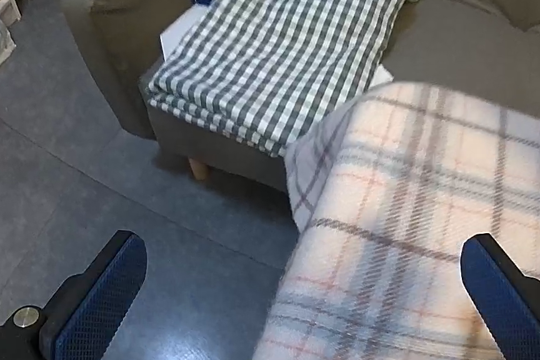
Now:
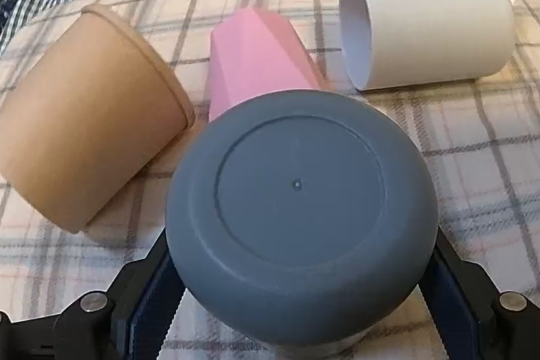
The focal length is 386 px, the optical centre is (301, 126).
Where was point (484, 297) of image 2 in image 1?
on the gripper
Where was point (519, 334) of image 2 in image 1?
on the gripper
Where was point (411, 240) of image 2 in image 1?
moved
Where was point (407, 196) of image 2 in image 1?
out of view
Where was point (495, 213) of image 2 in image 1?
out of view
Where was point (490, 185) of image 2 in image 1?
out of view
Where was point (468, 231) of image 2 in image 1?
out of view
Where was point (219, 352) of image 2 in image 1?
out of view
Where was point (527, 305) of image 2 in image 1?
on the gripper
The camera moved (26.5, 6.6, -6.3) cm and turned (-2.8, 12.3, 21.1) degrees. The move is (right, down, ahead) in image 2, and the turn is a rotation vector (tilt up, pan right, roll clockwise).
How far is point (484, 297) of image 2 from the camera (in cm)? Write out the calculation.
Match in image 1: it moves with the camera, so can't triangulate
Estimated depth ~ 7.6 cm
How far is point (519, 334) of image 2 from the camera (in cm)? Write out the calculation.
Match in image 1: it moves with the camera, so can't triangulate
Estimated depth ~ 6.2 cm
